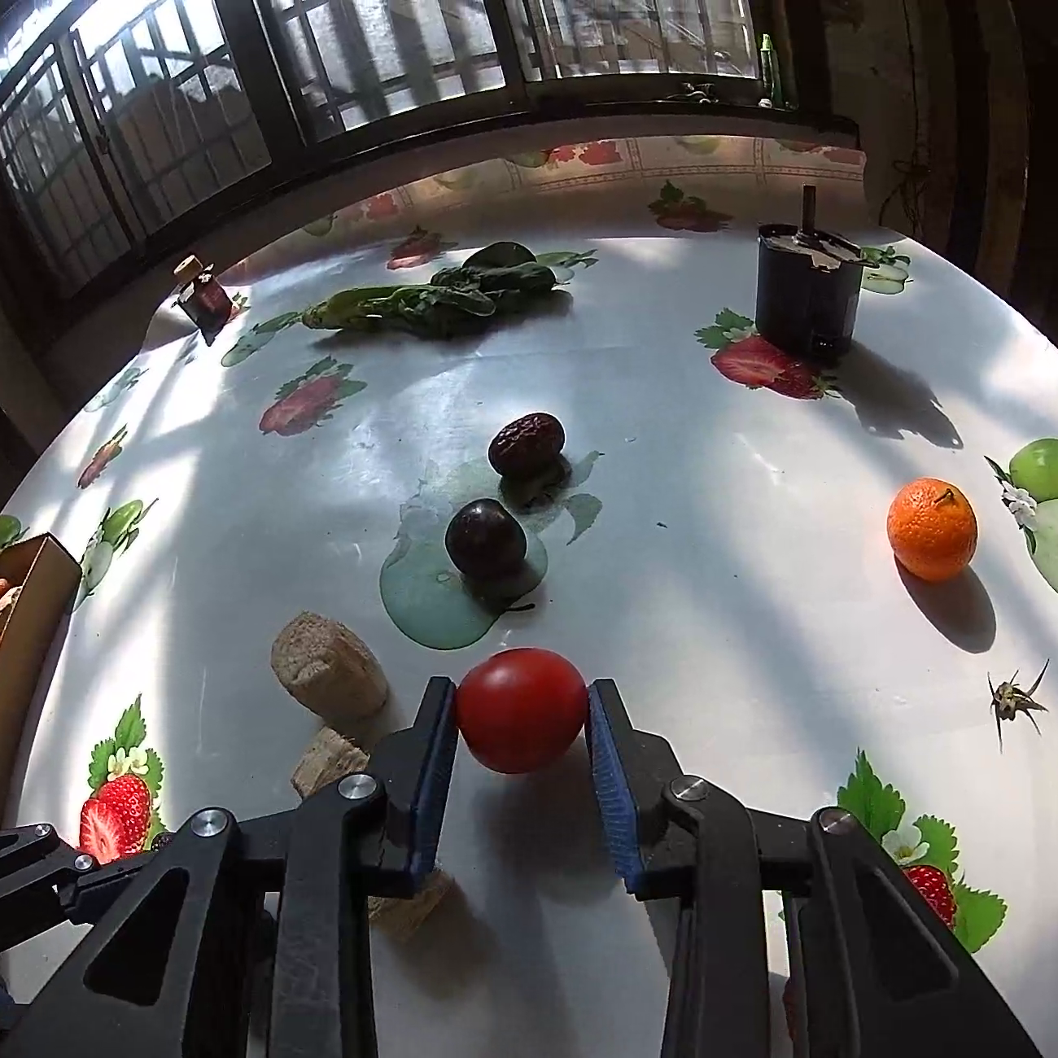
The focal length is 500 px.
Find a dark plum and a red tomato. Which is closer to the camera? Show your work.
Dark plum: at (486, 539), depth ~ 15.7 cm
Red tomato: at (521, 710), depth ~ 10.9 cm
Compare the depths: 10.9 < 15.7
Closer to the camera: red tomato
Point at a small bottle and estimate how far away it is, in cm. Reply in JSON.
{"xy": [202, 298], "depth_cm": 45.6}
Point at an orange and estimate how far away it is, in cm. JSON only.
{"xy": [932, 526], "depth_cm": 11.6}
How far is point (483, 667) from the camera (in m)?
0.119
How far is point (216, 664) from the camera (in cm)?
17.0
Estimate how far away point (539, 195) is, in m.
0.398
